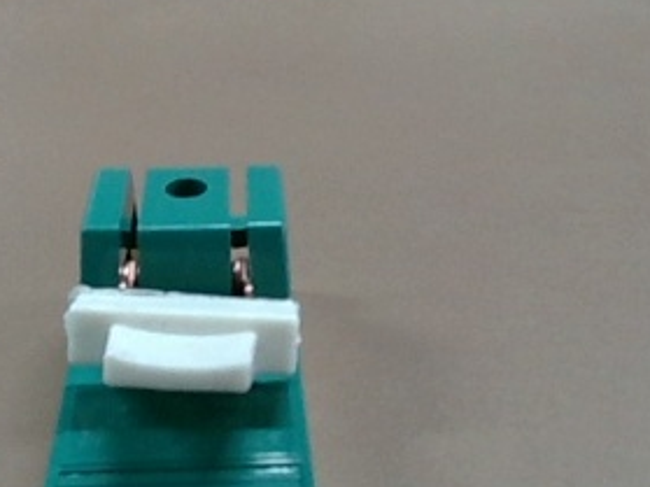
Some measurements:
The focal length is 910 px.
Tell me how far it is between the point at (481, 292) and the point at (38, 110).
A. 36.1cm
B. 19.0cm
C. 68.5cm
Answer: B
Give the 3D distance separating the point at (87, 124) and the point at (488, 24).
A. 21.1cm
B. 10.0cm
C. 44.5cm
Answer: A
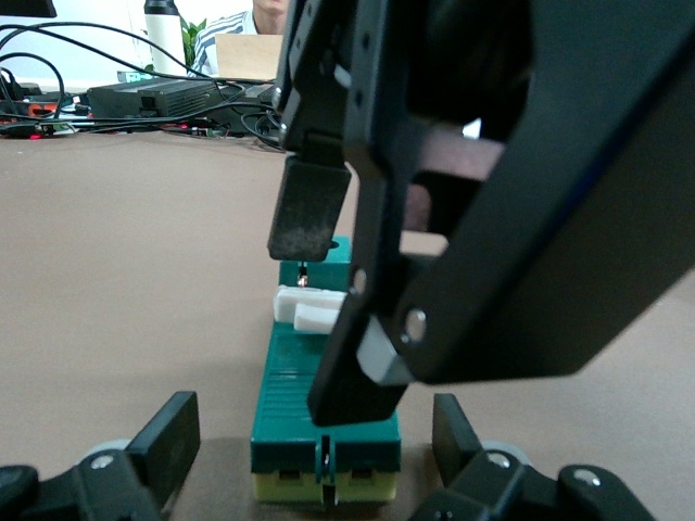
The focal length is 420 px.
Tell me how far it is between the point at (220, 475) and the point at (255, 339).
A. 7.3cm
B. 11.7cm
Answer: A
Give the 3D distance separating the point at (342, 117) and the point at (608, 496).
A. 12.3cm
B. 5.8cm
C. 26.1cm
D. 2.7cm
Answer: A
